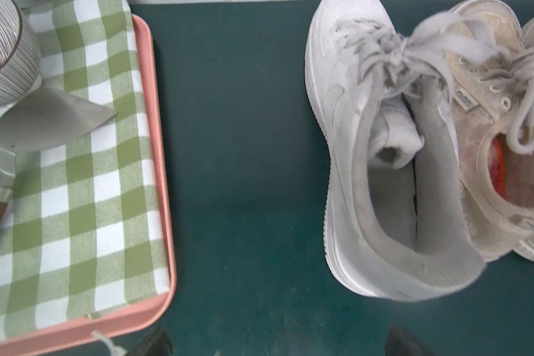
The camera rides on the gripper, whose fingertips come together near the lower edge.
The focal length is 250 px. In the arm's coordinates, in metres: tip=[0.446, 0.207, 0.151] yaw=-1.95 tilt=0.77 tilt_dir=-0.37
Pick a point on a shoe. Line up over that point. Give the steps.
Shoe: pixel (400, 250)
Where the gripper would land: (272, 310)
Offset right in the picture ≈ 0.067 m
Offset up in the picture ≈ 0.035 m
Picture right, in the arm's axes = (cos(yaw), sin(yaw)) = (cos(-1.95), sin(-1.95)) = (-0.370, -0.929)
Picture up, in the arm's axes = (-sin(yaw), cos(yaw)) = (0.929, -0.370)
Move = offset right · picture right + offset up · picture up = 0.067 · (-0.370, -0.929) + 0.035 · (0.929, -0.370) = (0.008, -0.075) m
Target = tip + move = (0.446, 0.207) + (0.008, -0.075) = (0.454, 0.132) m
Length of the move = √(0.008² + (-0.075)²) = 0.075 m
Lined up already (within 0.02 m)? 0.075 ≥ 0.02, so no
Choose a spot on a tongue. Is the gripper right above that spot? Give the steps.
Tongue: pixel (395, 143)
Where the gripper would land: (272, 310)
Offset right in the picture ≈ 0.079 m
Offset up in the picture ≈ 0.101 m
Picture right, in the arm's axes = (cos(yaw), sin(yaw)) = (cos(-1.95), sin(-1.95)) = (-0.370, -0.929)
Picture up, in the arm's axes = (-sin(yaw), cos(yaw)) = (0.929, -0.370)
Move = offset right · picture right + offset up · picture up = 0.079 · (-0.370, -0.929) + 0.101 · (0.929, -0.370) = (0.065, -0.111) m
Target = tip + move = (0.446, 0.207) + (0.065, -0.111) = (0.511, 0.096) m
Length of the move = √(0.065² + (-0.111)²) = 0.129 m
Lined up (within 0.02 m)? 0.129 ≥ 0.02, so no
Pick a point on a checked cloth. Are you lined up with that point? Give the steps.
Checked cloth: pixel (76, 258)
Where the gripper would land: (272, 310)
Offset right in the picture ≈ -0.173 m
Offset up in the picture ≈ 0.040 m
Picture right, in the arm's axes = (cos(yaw), sin(yaw)) = (cos(-1.95), sin(-1.95)) = (-0.370, -0.929)
Picture up, in the arm's axes = (-sin(yaw), cos(yaw)) = (0.929, -0.370)
Move = offset right · picture right + offset up · picture up = -0.173 · (-0.370, -0.929) + 0.040 · (0.929, -0.370) = (0.101, 0.146) m
Target = tip + move = (0.446, 0.207) + (0.101, 0.146) = (0.547, 0.353) m
Length of the move = √(0.101² + 0.146²) = 0.178 m
Lined up (within 0.02 m)? 0.178 ≥ 0.02, so no
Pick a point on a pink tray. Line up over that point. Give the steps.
Pink tray: pixel (134, 318)
Where the gripper would land: (272, 310)
Offset right in the picture ≈ -0.117 m
Offset up in the picture ≈ -0.006 m
Picture right, in the arm's axes = (cos(yaw), sin(yaw)) = (cos(-1.95), sin(-1.95)) = (-0.370, -0.929)
Picture up, in the arm's axes = (-sin(yaw), cos(yaw)) = (0.929, -0.370)
Move = offset right · picture right + offset up · picture up = -0.117 · (-0.370, -0.929) + (-0.006) · (0.929, -0.370) = (0.038, 0.111) m
Target = tip + move = (0.446, 0.207) + (0.038, 0.111) = (0.484, 0.318) m
Length of the move = √(0.038² + 0.111²) = 0.117 m
Lined up already (within 0.02 m)? 0.117 ≥ 0.02, so no
